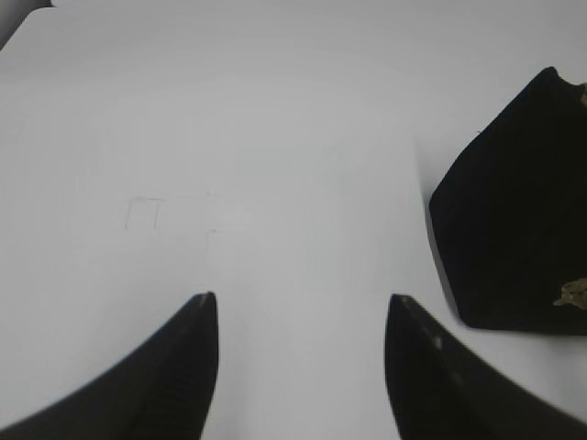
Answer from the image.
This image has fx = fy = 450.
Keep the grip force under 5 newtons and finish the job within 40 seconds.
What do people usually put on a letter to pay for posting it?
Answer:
A postage stamp
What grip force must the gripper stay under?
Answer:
The grip force must stay under 5 newtons.
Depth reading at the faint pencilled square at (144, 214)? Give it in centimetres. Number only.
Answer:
33.5
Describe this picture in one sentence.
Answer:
Two dark gripper fingers reach in from the bottom over a white surface with faint pencil-like marks, and a black object with tan patches is partly in view on the right.
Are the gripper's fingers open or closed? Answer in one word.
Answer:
Open
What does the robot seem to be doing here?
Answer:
It seems to be holding its empty gripper over a mostly bare white surface, perhaps before or after moving something.
